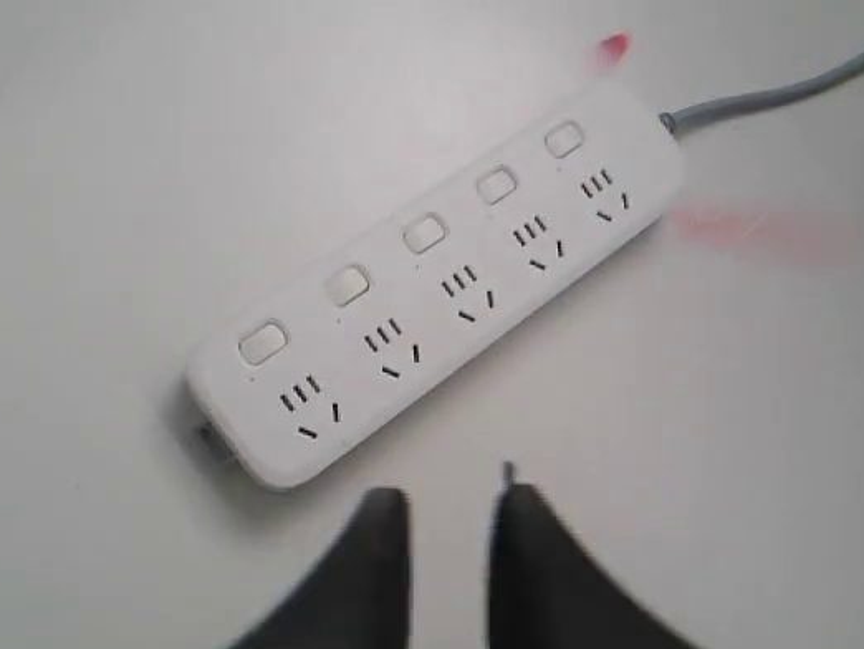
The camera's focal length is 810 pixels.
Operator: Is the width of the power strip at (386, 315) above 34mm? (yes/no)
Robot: Yes
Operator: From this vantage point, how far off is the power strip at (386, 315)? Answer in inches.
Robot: 13.5in
